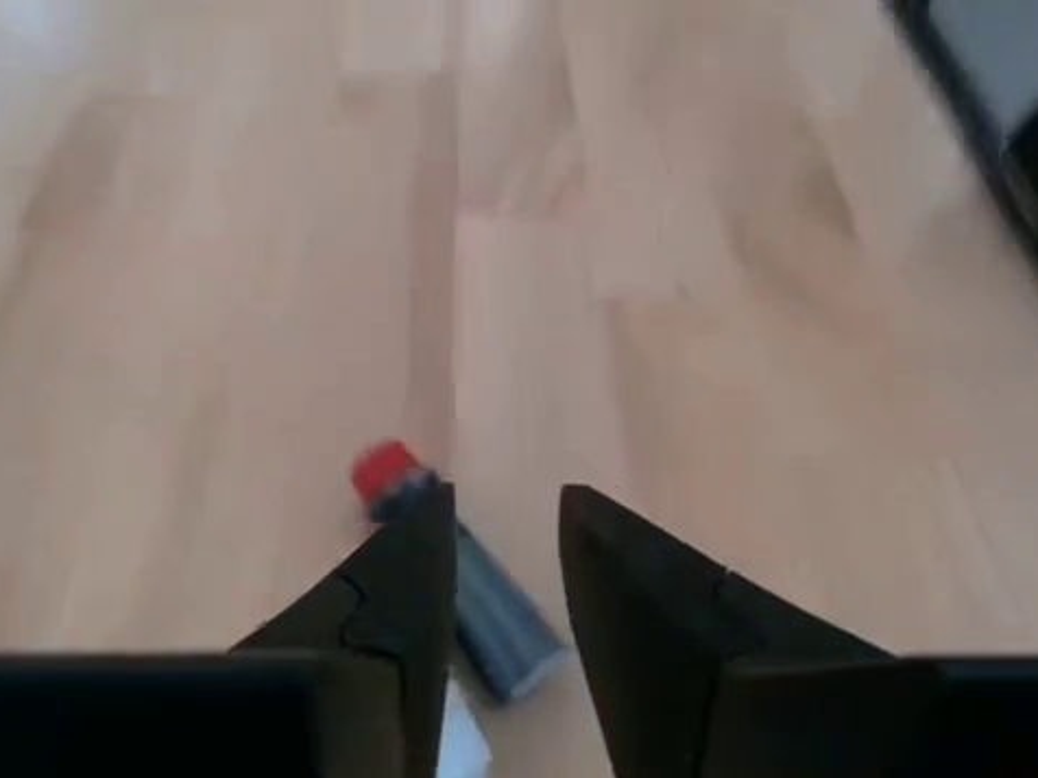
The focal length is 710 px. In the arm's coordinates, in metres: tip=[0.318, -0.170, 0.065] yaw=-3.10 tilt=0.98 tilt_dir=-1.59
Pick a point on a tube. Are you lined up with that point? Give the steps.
Tube: pixel (474, 600)
Spot straight below the gripper: (473, 634)
Error right in the image ≈ 0.000 m
Error up in the image ≈ 0.008 m
Image right, in the arm's axes = (cos(yaw), sin(yaw)) = (cos(-3.10), sin(-3.10)) = (-0.999, -0.042)
Image up, in the arm's axes = (-sin(yaw), cos(yaw)) = (0.042, -0.999)
Move = error right × image right + error up × image up = 0.000 × (-0.999, -0.042) + 0.008 × (0.042, -0.999) = (0.000, -0.008) m
Target = tip + move = (0.318, -0.170) + (0.000, -0.008) = (0.318, -0.178) m
Length of the move = √(0.000² + (-0.008)²) = 0.008 m
Lined up (within 0.02 m)? 0.008 < 0.02, so yes
